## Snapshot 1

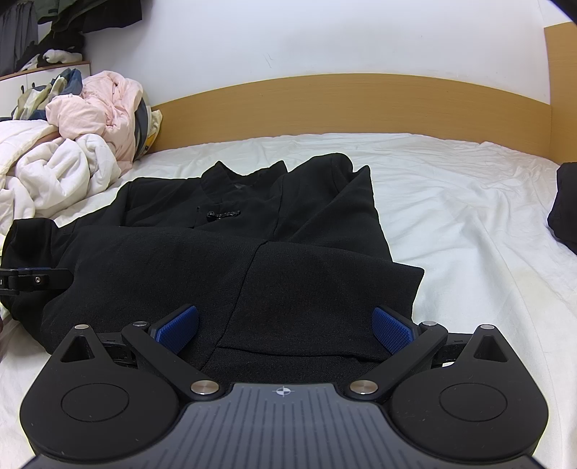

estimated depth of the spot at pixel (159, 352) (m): 0.07
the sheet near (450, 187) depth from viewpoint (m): 0.37
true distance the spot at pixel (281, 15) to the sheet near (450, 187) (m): 0.78
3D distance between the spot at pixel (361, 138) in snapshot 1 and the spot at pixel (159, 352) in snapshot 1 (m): 0.78
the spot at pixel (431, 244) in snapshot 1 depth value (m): 0.24
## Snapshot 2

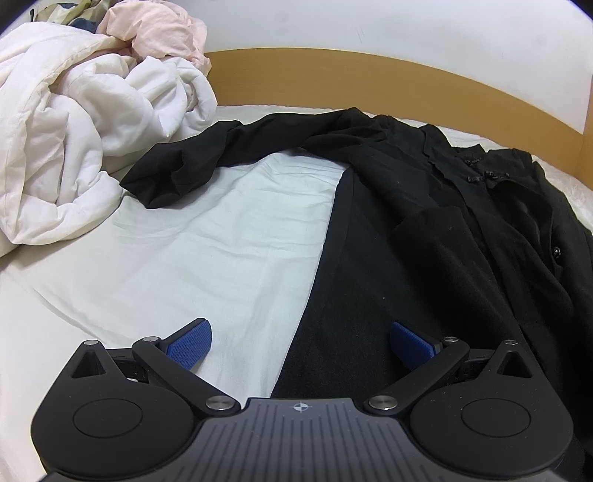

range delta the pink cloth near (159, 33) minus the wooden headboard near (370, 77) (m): -0.43
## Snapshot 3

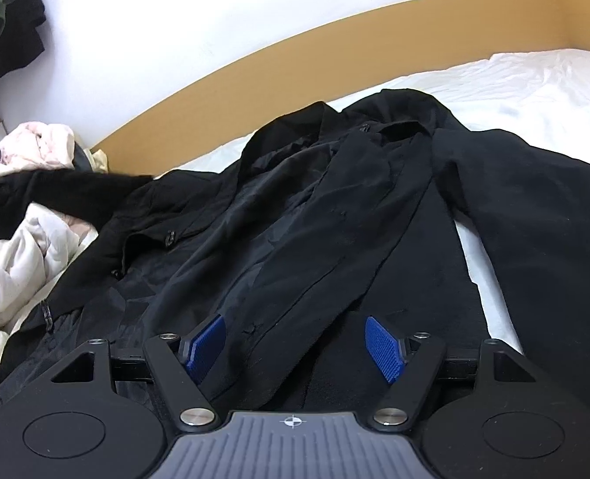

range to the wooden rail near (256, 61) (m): 0.72
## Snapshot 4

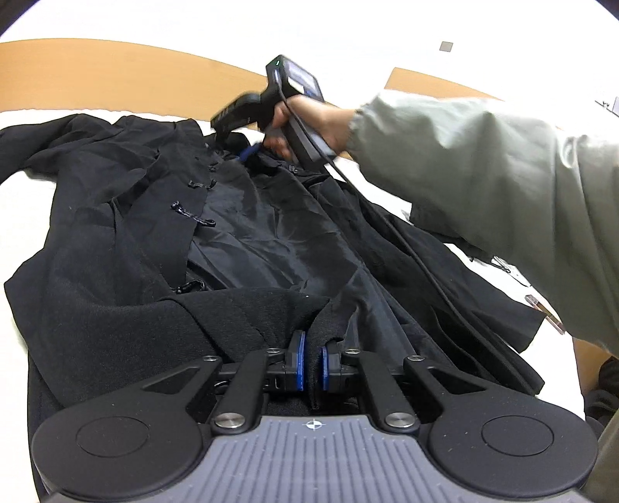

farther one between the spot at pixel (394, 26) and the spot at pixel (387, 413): spot at pixel (394, 26)
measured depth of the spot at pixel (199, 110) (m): 0.77
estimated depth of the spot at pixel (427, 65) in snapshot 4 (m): 1.05
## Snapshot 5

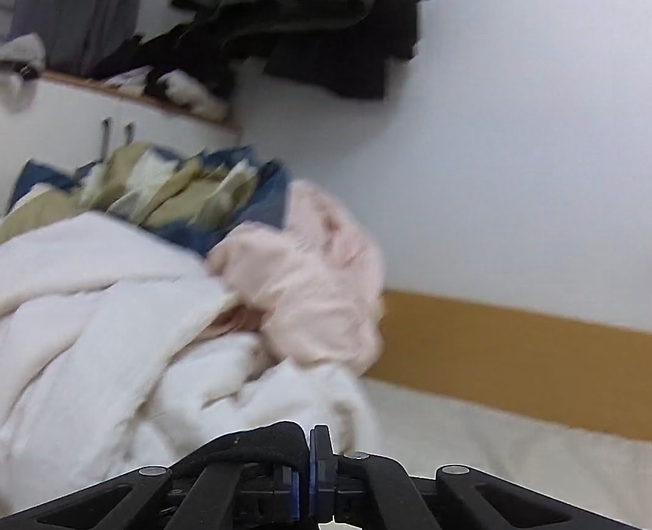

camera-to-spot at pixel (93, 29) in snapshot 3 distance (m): 0.71
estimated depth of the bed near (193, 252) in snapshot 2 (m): 0.20
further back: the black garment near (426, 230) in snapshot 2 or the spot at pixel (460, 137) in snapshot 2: spot at pixel (460, 137) in snapshot 2
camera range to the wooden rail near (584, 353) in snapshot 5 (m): 0.81
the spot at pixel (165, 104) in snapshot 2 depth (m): 0.33
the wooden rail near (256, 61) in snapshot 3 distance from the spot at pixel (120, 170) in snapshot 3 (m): 0.55
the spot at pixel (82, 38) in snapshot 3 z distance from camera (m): 0.73
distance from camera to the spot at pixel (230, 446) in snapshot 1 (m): 0.04
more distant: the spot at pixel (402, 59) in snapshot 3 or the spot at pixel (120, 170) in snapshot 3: spot at pixel (120, 170) in snapshot 3
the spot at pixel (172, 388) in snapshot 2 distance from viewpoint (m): 0.07
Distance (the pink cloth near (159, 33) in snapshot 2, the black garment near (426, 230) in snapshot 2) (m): 0.50
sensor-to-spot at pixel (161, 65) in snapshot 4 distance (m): 0.61
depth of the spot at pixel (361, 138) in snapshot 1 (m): 0.72
